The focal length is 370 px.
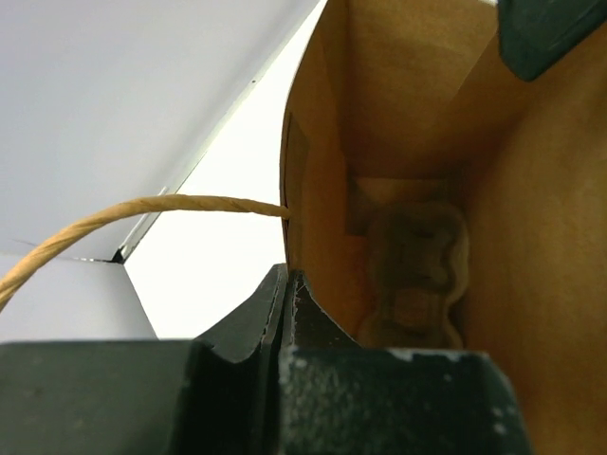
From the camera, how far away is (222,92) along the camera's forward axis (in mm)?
656

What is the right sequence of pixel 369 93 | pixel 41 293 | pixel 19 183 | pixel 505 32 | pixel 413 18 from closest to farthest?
pixel 505 32 → pixel 413 18 → pixel 369 93 → pixel 19 183 → pixel 41 293

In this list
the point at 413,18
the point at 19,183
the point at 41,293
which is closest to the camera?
the point at 413,18

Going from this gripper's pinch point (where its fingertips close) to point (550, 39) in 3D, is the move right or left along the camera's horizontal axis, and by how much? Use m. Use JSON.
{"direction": "right", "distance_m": 0.068}

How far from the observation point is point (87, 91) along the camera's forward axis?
1.704 feet

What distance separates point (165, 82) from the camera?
57.9 cm

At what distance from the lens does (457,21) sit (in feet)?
0.53

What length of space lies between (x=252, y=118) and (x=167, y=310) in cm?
37.2

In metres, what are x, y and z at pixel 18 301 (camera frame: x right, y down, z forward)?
(-0.451, 0.112, 0.587)

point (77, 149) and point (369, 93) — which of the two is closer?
point (369, 93)

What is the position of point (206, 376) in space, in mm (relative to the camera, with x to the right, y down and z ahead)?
(-10, 16, 40)

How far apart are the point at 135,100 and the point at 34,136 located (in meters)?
0.15

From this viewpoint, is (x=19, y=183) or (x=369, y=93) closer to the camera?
(x=369, y=93)

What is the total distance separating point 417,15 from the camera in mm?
165

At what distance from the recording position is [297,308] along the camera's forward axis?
0.10 metres

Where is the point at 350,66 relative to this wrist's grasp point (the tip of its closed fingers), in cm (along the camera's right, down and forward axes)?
(3.1, -10.5, 4.8)

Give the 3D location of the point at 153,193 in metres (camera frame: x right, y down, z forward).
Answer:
(-0.293, -0.075, 0.733)

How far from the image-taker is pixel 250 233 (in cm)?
59.2

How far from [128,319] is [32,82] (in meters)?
0.43

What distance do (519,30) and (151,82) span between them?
576 millimetres

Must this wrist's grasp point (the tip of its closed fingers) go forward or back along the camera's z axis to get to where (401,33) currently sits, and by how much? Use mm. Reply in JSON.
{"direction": "forward", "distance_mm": 25}

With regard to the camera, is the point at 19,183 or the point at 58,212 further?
the point at 58,212

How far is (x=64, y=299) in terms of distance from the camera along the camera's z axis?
65.0cm

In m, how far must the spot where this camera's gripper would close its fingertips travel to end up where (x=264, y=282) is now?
0.03

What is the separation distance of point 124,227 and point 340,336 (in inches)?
30.10

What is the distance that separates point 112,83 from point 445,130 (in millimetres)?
496

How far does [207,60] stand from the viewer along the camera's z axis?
592mm
